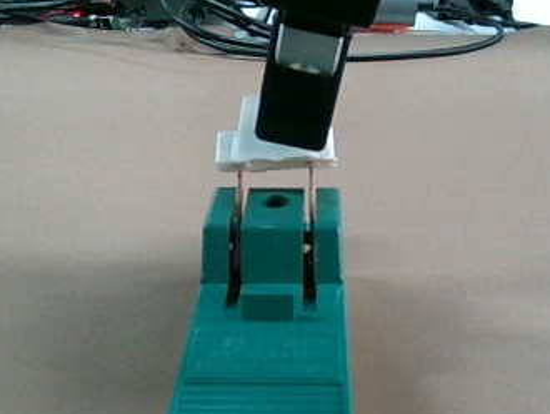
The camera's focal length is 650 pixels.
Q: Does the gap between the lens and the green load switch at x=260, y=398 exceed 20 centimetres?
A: No
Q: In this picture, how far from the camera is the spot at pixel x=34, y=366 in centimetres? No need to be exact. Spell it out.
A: Twenty-one centimetres
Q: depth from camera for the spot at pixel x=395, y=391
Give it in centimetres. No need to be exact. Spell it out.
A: Nineteen centimetres
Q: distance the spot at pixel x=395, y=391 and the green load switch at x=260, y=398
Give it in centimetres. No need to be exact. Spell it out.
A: Six centimetres
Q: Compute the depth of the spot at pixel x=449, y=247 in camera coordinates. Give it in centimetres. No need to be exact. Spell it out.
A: Twenty-six centimetres
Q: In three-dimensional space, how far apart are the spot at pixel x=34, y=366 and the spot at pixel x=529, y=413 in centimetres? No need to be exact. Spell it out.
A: Fifteen centimetres
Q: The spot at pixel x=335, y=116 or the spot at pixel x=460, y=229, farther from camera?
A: The spot at pixel x=335, y=116
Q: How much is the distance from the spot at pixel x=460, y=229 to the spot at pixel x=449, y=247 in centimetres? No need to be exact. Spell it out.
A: Two centimetres
